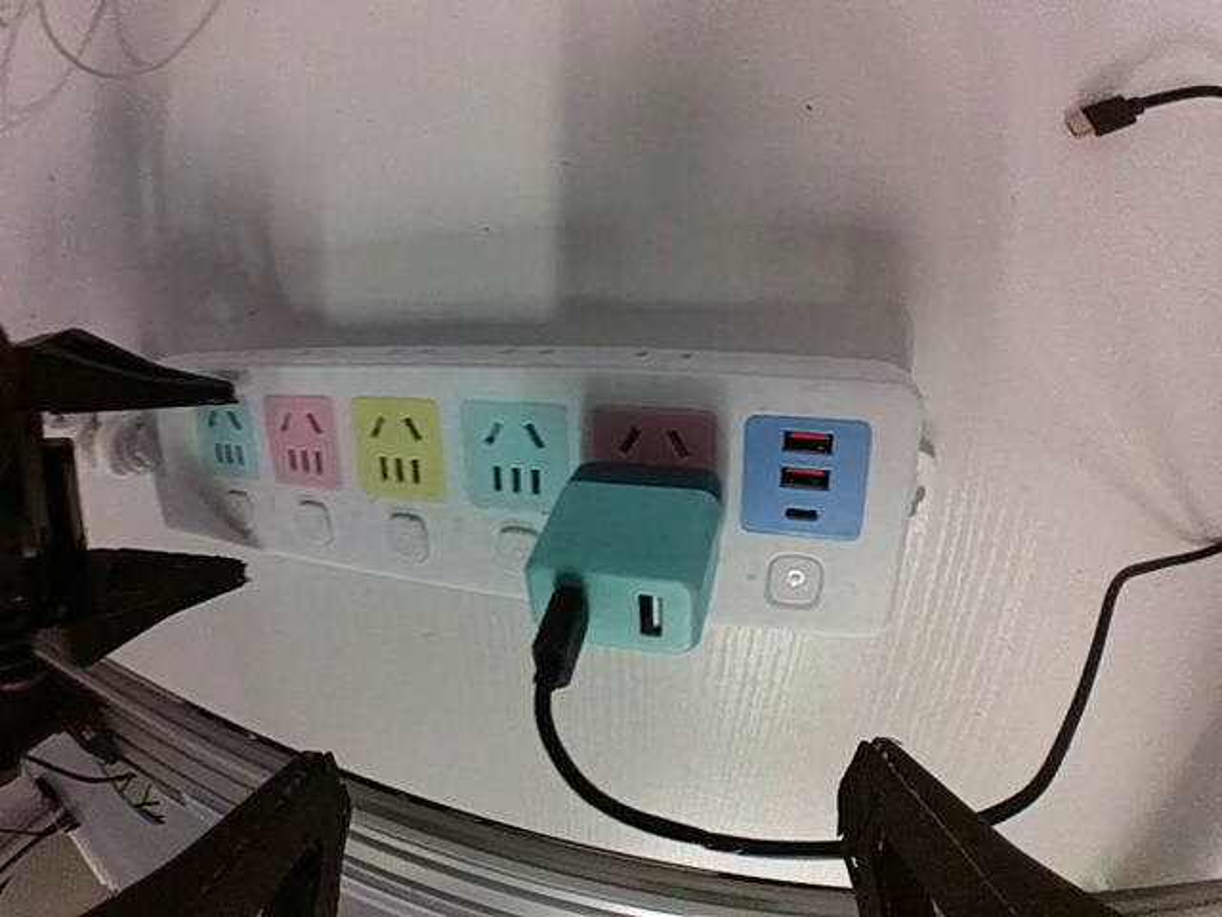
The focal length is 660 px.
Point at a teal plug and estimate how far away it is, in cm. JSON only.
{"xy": [631, 535], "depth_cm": 14.8}
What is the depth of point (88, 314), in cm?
28.0
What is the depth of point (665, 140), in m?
0.182
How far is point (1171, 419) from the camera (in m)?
0.157
